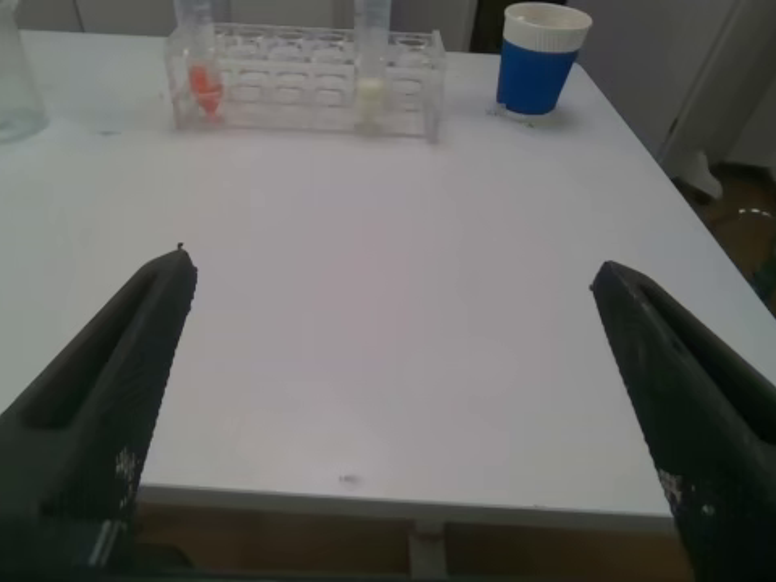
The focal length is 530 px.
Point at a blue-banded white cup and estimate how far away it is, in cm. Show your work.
Position in the image: (545, 26)
Endpoints: (501, 55), (573, 62)
Span in the image = sqrt((573 - 501)^2 + (62 - 55)^2) = 72 px
True span ≈ 6.5 cm
Distance from the camera = focal length * true span / span in the image = 530 * 6.5 / 72 = 47.8 cm
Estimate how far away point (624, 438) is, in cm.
26.1
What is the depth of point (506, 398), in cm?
27.6
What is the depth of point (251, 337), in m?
0.301
